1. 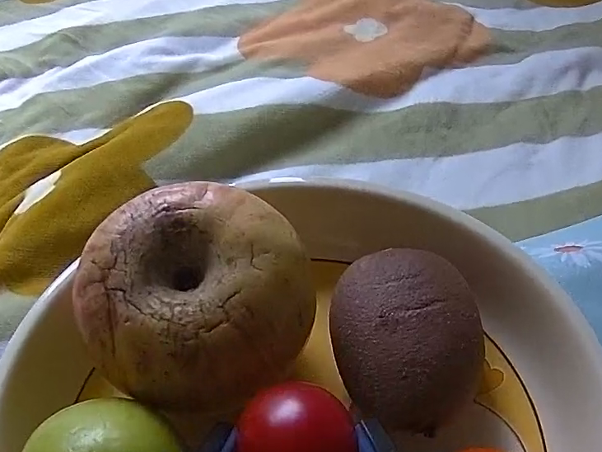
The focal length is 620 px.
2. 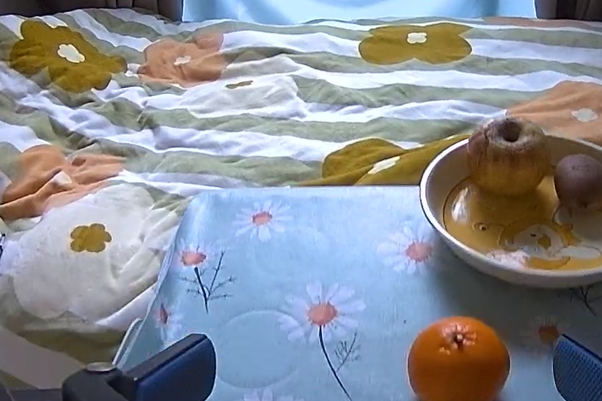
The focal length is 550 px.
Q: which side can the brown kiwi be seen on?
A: Right
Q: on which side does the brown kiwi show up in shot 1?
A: Right
